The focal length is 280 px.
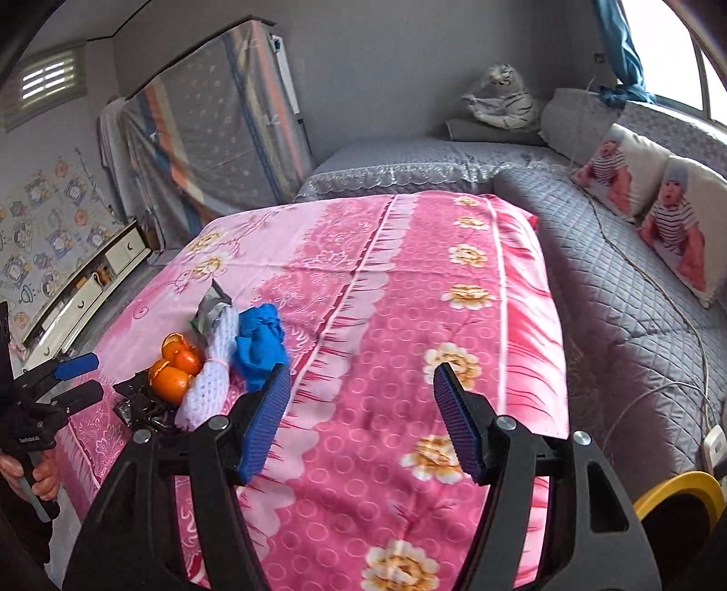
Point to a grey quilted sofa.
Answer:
(614, 291)

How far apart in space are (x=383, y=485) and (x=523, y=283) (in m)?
0.283

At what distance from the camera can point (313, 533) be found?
5.38 inches

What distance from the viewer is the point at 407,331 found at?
26.5cm

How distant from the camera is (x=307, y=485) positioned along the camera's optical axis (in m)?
0.167

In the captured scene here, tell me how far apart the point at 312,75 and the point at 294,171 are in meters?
0.885

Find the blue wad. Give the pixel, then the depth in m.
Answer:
[261,346], 0.260 m

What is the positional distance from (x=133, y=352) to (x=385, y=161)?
132.2 cm

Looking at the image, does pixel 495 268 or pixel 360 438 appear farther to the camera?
pixel 495 268

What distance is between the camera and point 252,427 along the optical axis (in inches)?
2.95

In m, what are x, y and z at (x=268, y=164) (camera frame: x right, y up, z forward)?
(-0.657, 0.910, 1.710)

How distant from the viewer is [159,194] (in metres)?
1.924

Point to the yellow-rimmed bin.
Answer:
(682, 496)

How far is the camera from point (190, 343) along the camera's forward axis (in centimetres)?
32.2

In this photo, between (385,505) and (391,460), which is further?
(391,460)

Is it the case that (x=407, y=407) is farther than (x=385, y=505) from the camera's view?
Yes

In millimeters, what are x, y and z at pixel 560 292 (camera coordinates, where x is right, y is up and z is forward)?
(460, 7, 534)

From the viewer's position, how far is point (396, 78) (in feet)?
5.330

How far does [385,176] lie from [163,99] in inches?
76.56

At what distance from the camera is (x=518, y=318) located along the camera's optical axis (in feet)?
0.855
